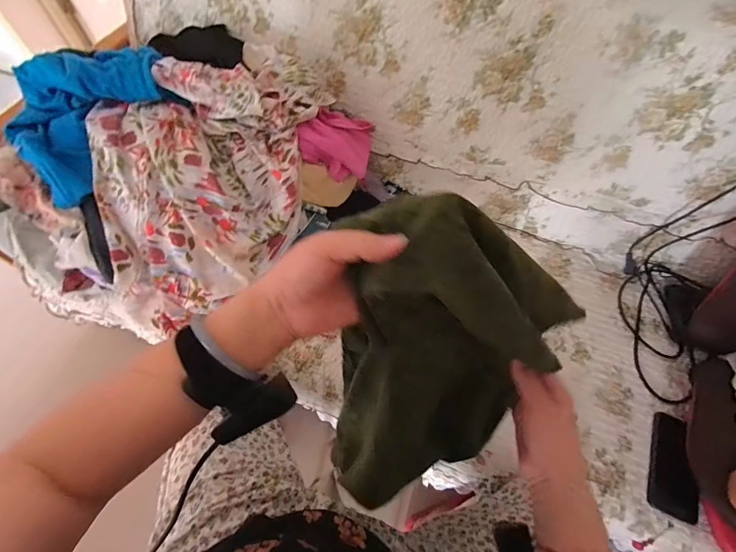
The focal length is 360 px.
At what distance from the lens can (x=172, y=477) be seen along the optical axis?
481 millimetres

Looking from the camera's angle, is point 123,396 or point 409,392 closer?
point 123,396

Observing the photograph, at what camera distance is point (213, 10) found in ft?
2.460

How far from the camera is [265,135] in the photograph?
643 millimetres

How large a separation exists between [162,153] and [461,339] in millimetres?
546

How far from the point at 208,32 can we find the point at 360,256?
782mm

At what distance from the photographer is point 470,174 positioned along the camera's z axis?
80.1cm

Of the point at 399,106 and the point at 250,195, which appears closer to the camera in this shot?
the point at 250,195

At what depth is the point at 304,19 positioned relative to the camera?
710 mm

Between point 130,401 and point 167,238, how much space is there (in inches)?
15.27

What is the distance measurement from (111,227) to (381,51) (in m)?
0.578

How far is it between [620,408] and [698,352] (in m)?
0.224

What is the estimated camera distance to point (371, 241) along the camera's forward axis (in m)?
0.252

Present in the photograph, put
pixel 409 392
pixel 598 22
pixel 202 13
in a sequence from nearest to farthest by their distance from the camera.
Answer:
pixel 409 392, pixel 598 22, pixel 202 13

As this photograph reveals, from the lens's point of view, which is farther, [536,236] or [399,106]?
[536,236]

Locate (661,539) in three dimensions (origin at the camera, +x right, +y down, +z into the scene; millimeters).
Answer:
(499, 449, 619)

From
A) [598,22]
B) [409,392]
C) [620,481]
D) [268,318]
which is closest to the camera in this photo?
[268,318]

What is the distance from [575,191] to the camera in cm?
75.5

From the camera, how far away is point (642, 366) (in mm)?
723

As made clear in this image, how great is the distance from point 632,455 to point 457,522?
14.50 inches

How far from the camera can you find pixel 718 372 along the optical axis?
694 mm

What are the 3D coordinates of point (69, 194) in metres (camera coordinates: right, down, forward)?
(-0.495, -0.136, 0.605)

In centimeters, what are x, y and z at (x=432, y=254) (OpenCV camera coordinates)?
(4.6, -1.5, 26.0)
